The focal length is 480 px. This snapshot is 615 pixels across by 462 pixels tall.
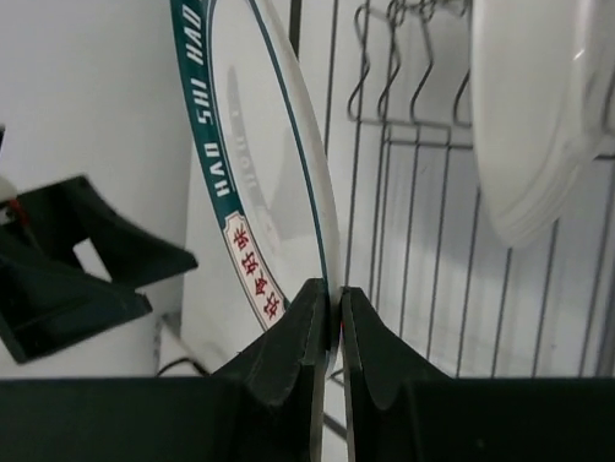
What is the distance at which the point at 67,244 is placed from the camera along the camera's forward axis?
0.374 meters

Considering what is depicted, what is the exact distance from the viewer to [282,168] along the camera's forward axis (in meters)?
0.180

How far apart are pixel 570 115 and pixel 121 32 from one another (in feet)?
2.479

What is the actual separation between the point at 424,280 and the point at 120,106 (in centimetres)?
61.2

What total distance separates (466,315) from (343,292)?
27.5 cm

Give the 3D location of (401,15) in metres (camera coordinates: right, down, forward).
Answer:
(0.082, -0.189, 0.413)

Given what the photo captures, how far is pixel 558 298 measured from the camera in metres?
0.318

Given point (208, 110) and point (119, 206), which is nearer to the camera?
point (208, 110)

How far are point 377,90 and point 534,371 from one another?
0.273 metres

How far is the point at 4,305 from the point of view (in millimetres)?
303

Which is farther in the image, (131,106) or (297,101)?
(131,106)

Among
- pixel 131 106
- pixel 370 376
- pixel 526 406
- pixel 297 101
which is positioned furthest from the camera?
pixel 131 106

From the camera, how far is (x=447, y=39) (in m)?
0.375

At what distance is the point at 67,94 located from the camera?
29.59 inches

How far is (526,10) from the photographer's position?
164 mm

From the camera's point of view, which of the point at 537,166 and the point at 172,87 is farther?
the point at 172,87

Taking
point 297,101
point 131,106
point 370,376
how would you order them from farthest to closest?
point 131,106 > point 297,101 > point 370,376

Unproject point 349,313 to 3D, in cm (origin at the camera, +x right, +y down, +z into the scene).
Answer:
(1.0, 2.0, 11.6)

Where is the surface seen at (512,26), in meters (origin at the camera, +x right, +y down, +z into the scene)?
(0.073, -0.073, 0.165)

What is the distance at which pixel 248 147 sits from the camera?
195 mm

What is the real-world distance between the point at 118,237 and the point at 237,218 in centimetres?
20.2

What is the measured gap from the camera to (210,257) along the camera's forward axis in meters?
0.744

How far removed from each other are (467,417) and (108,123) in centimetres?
85.7
